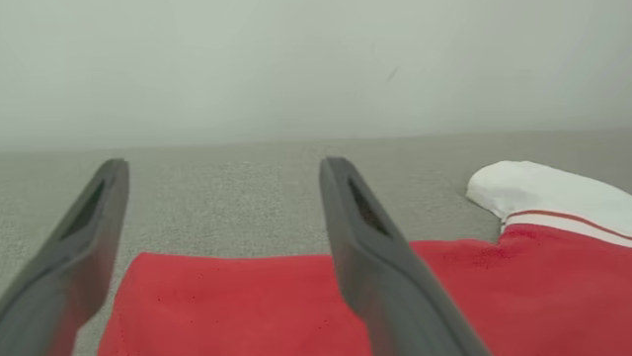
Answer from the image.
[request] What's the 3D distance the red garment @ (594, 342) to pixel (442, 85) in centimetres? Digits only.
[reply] 38.3
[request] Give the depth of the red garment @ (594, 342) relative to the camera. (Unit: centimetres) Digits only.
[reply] 27.1
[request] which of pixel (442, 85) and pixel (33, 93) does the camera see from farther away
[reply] pixel (442, 85)
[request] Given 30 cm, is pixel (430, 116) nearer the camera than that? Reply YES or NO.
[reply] NO
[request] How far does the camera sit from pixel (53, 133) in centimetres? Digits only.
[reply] 47.4
